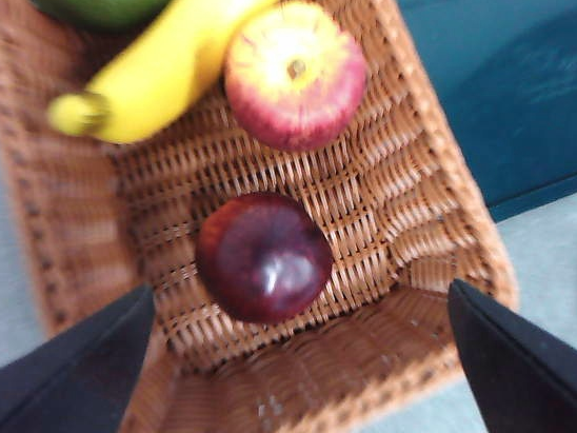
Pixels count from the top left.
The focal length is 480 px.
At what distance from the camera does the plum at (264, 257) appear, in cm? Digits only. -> 19.9
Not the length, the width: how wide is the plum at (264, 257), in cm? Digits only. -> 5.5
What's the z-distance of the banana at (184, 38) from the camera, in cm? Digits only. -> 23.3
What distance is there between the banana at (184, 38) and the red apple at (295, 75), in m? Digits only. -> 0.059
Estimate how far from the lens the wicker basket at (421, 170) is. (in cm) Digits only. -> 24.5
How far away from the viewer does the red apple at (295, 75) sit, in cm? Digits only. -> 22.0
